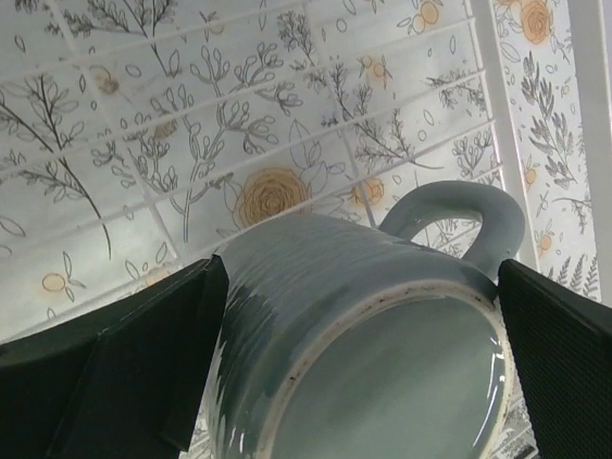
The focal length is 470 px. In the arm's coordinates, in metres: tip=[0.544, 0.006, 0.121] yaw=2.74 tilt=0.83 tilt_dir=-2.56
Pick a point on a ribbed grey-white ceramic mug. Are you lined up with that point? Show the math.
Ribbed grey-white ceramic mug: pixel (361, 374)
Where the gripper would land, going straight down: (358, 263)
Error right in the image ≈ -0.012 m
Error up in the image ≈ -0.023 m
Image right, in the arm's axes = (cos(yaw), sin(yaw)) = (cos(2.74), sin(2.74)) = (-0.920, 0.391)
Image up, in the arm's axes = (-sin(yaw), cos(yaw)) = (-0.391, -0.920)
Move = error right × image right + error up × image up = -0.012 × (-0.920, 0.391) + (-0.023) × (-0.391, -0.920) = (0.020, 0.016) m
Goal = tip + move = (0.544, 0.006) + (0.020, 0.016) = (0.564, 0.022) m
Distance to move = √(0.020² + 0.016²) = 0.026 m
Lined up (within 0.02 m)? 0.026 ≥ 0.02, so no
